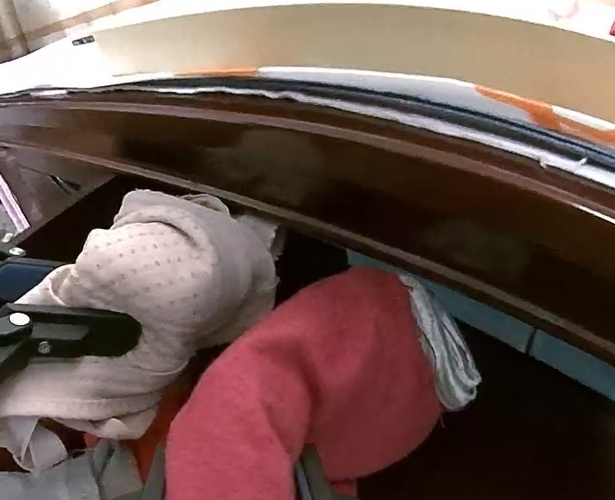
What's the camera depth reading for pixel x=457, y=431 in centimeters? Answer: 20.7 centimeters
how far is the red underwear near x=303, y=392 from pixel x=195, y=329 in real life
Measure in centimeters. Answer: 6.8 centimeters
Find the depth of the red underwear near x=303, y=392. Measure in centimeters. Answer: 11.2 centimeters
